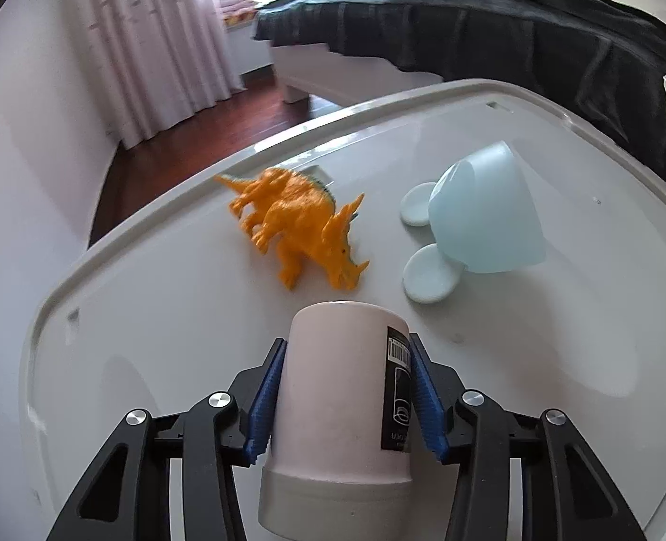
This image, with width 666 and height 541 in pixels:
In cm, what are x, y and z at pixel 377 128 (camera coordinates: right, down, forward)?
(3.8, -12.6, 23.6)

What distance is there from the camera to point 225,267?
0.165 meters

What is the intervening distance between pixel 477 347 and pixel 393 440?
0.212ft

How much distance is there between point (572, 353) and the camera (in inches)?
3.97

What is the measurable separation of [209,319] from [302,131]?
177 mm

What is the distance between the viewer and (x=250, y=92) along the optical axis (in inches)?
60.25

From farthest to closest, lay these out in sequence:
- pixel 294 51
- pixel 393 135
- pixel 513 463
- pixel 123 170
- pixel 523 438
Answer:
pixel 123 170 → pixel 294 51 → pixel 393 135 → pixel 513 463 → pixel 523 438

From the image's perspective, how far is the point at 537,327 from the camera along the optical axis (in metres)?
0.114

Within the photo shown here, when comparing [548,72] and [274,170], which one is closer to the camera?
[274,170]

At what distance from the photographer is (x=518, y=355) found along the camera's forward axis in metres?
0.109

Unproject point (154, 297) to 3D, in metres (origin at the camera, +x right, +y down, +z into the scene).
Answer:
(-0.115, 0.017, 0.162)

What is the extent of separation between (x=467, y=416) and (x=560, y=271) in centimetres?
11.7

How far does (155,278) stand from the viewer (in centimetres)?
17.1

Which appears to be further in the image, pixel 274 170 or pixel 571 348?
pixel 274 170

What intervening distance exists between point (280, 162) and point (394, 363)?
0.187 metres

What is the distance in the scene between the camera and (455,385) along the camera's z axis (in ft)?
0.268

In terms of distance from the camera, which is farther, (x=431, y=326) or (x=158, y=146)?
(x=158, y=146)

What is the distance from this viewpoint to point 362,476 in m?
0.065

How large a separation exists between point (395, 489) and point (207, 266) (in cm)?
15.5

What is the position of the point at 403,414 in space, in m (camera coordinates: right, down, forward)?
(0.022, 0.045, 0.082)

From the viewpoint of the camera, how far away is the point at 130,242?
0.656 feet

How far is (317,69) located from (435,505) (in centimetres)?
110.1

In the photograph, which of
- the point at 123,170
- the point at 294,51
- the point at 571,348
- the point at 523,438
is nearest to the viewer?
the point at 523,438
